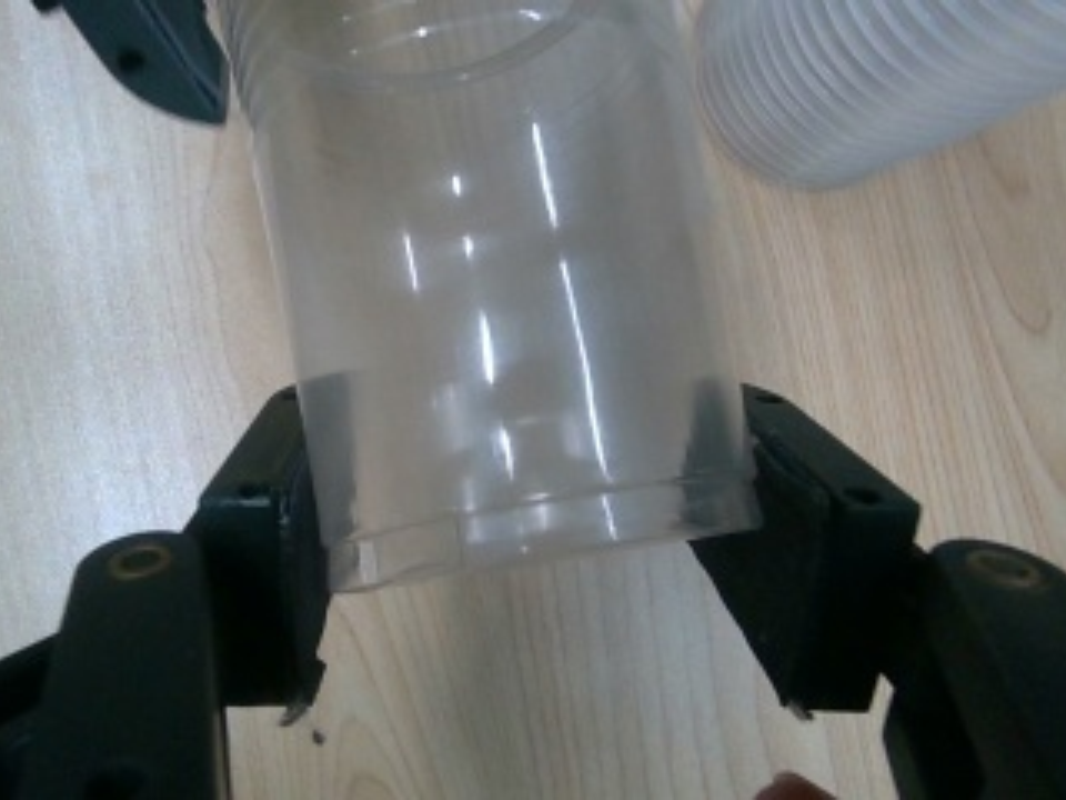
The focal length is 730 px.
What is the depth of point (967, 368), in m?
0.214
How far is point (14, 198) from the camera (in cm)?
17.7
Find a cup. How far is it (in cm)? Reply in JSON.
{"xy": [494, 318], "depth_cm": 7.4}
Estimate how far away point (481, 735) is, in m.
0.194
